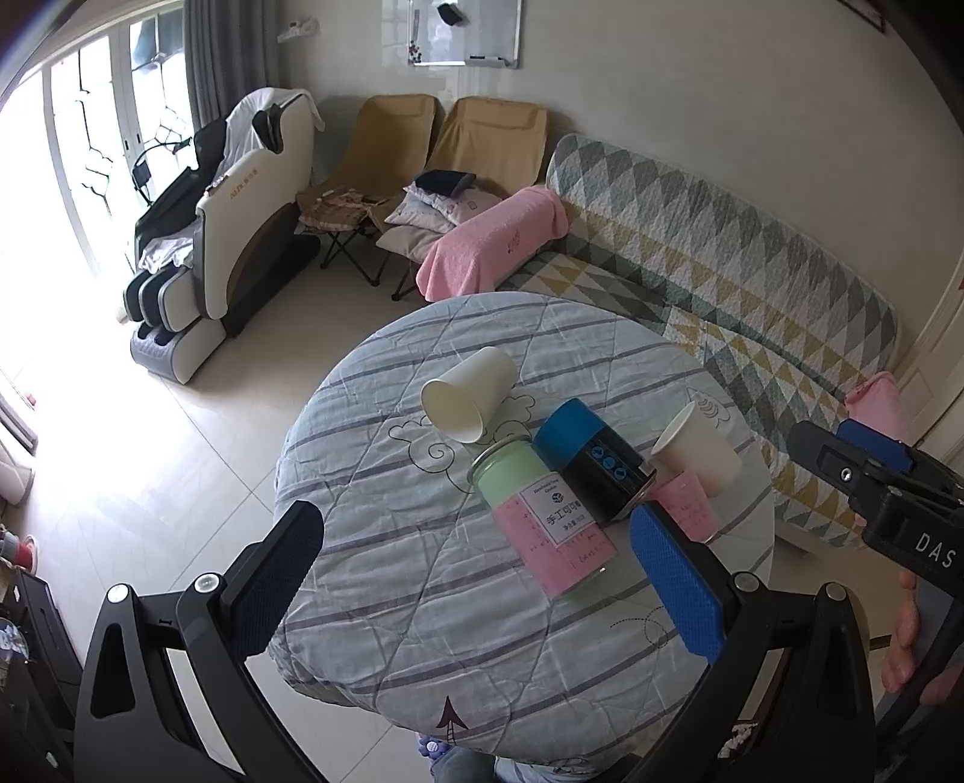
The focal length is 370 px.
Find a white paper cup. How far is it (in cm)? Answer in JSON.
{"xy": [460, 400], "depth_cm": 33.5}
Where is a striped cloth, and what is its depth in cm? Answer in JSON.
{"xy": [416, 618], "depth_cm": 26.1}
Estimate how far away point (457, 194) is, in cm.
127.5
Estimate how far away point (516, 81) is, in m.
1.126
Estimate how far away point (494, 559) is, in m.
0.298
